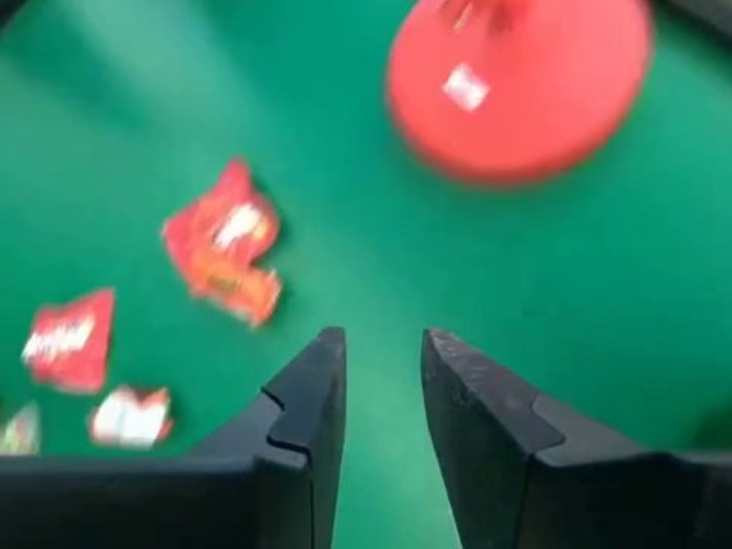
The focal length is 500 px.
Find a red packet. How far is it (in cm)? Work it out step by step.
Location: (67, 345)
Endpoints: (61, 389), (71, 301)
Size in the image = sqrt((71 - 61)^2 + (389 - 301)^2) = 89 px
Actual size ≈ 6.8 cm
Distance from the camera = focal length * actual size / size in the image = 500 * 6.8 / 89 = 38.2 cm
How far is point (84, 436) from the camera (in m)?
0.361
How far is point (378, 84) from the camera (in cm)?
34.2
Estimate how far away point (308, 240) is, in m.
0.334
